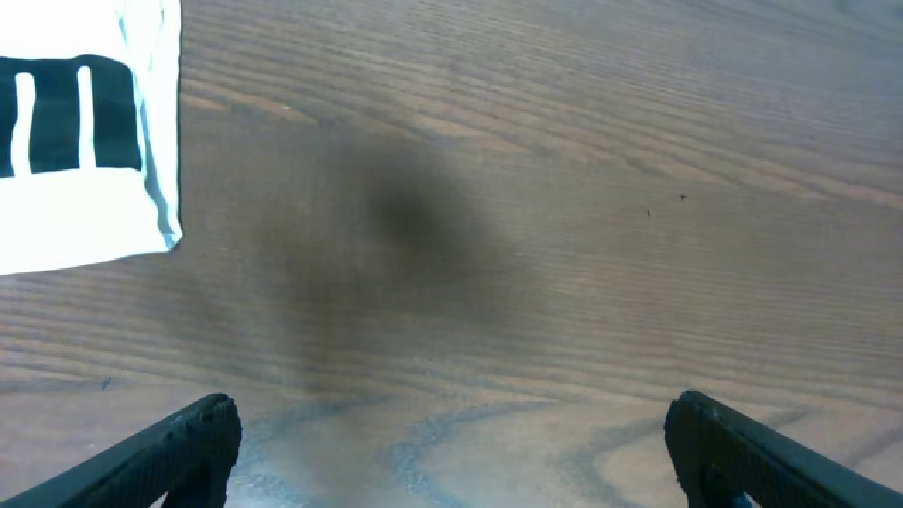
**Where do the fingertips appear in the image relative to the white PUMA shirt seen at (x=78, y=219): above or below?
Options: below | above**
below

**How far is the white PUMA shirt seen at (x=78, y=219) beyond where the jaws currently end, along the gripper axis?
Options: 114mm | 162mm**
162mm

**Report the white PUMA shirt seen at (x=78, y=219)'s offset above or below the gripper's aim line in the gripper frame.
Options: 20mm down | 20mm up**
20mm down

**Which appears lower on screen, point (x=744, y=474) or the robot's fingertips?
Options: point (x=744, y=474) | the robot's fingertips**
point (x=744, y=474)

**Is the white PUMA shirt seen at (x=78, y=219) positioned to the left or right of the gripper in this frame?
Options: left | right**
left

